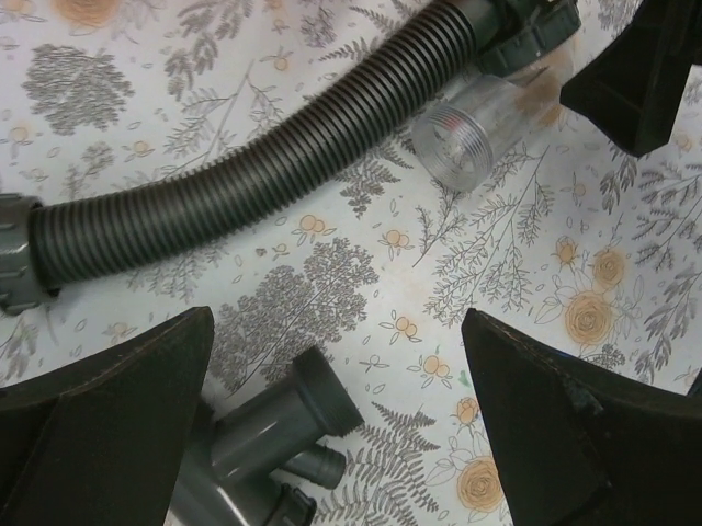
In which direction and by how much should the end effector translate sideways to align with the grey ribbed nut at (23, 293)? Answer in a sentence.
The horizontal offset in the image from the tool tip to the grey ribbed nut at (23, 293) is 0.164 metres left.
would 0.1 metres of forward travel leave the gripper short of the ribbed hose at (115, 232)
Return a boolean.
false
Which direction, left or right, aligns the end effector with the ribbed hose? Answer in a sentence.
To grasp the ribbed hose, the jaws have to slide left.
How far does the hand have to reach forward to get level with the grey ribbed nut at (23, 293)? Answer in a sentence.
The fingertips would draw even with the grey ribbed nut at (23, 293) after a forward move of 0.047 metres.
